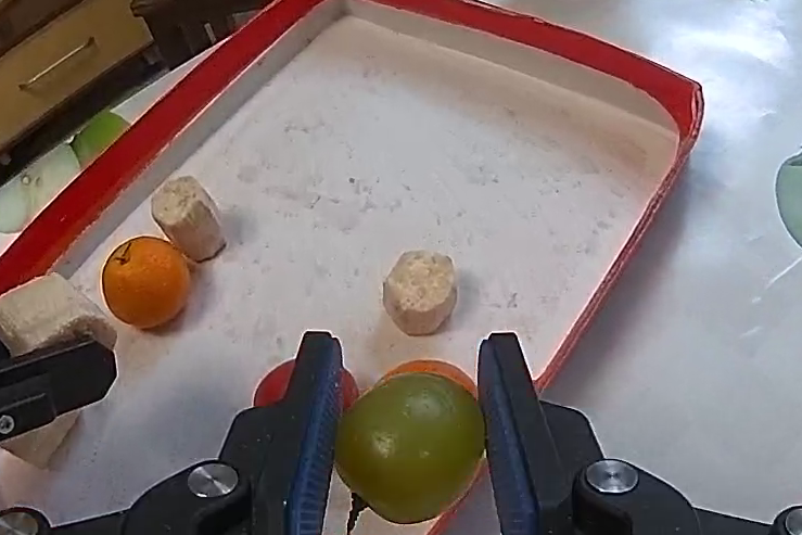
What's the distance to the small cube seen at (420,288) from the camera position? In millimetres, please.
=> 218 millimetres
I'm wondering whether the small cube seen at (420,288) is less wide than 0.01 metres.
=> no
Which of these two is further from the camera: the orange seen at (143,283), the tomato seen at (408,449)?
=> the orange
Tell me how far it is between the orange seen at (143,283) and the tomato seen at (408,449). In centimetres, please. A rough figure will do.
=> 16 centimetres
